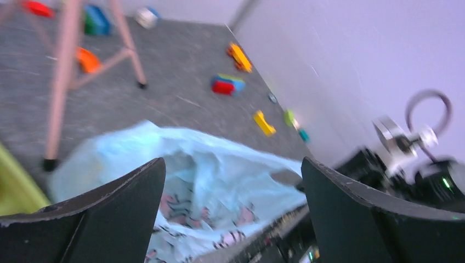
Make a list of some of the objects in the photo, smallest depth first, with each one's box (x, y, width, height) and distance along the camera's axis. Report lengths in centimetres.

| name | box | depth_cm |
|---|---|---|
| pink metal stand | [0, 0, 147, 171] | 29.6 |
| yellow-green plastic bin | [0, 143, 50, 73] | 33.4 |
| orange plastic toy | [77, 47, 23, 26] | 51.9 |
| blue and green toy | [84, 4, 28, 32] | 56.4 |
| white and blue ball | [134, 7, 26, 22] | 67.3 |
| red and blue toy | [212, 74, 33, 22] | 71.2 |
| red toy | [212, 80, 23, 15] | 72.1 |
| blue and green toy | [211, 74, 34, 22] | 74.9 |
| yellow toy block | [253, 111, 23, 25] | 75.5 |
| yellow toy truck | [226, 43, 26, 30] | 84.0 |

